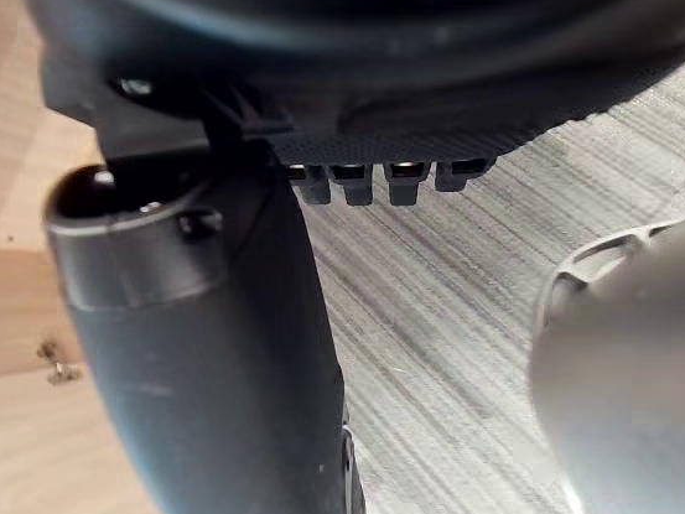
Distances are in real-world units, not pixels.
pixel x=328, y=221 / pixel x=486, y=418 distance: 39.4 cm
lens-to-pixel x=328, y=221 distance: 65.3 cm
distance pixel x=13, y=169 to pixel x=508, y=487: 90.4 cm
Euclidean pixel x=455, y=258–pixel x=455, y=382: 18.6 cm
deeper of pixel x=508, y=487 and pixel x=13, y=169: pixel x=13, y=169
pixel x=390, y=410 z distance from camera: 60.2 cm
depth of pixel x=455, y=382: 55.5 cm
